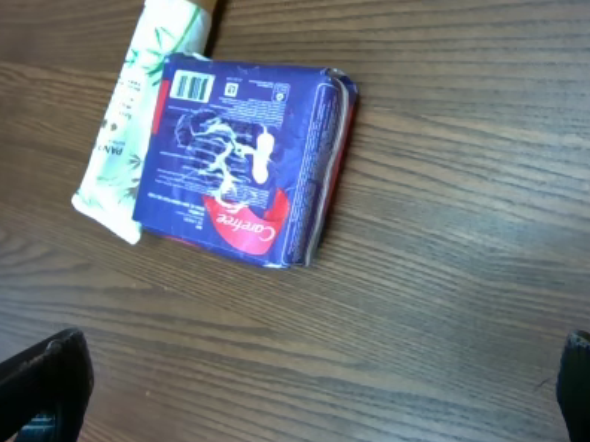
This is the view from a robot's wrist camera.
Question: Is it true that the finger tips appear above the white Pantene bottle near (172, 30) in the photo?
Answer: No.

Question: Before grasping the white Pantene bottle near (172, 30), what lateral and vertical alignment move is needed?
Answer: Move 10.9 cm to the left and 2.5 cm up.

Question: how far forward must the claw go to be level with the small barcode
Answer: Roughly 23.6 cm ahead of the tips.

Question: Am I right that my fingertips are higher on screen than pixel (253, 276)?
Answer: No.

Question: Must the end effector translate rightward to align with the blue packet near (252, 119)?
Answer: No.

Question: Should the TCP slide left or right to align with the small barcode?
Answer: Left, judging by the image.

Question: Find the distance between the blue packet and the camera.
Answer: The depth is 29.1 cm.

